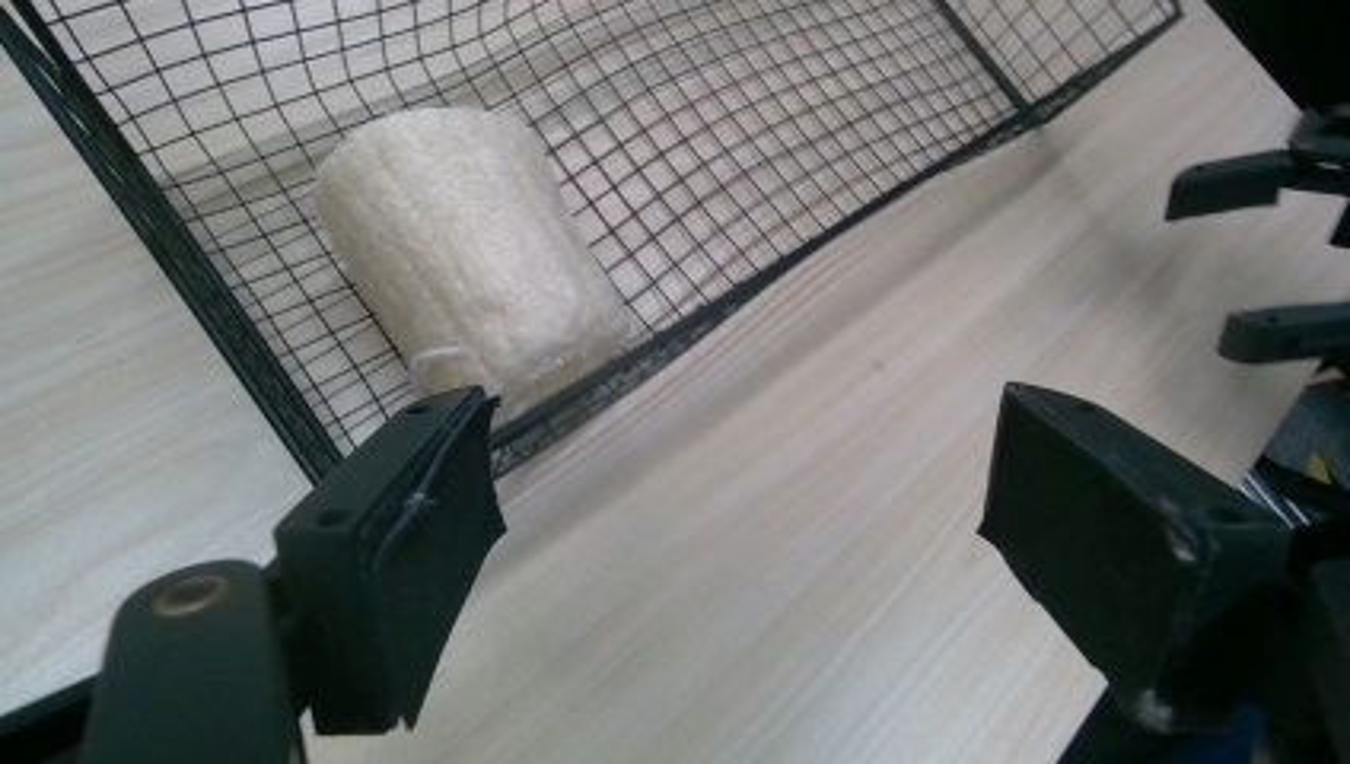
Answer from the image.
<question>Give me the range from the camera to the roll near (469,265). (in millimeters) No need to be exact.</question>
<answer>The roll near (469,265) sits about 171mm away.</answer>
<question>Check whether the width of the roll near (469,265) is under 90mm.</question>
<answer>yes</answer>
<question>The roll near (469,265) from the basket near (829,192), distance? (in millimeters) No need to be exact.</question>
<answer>I get 179mm.</answer>
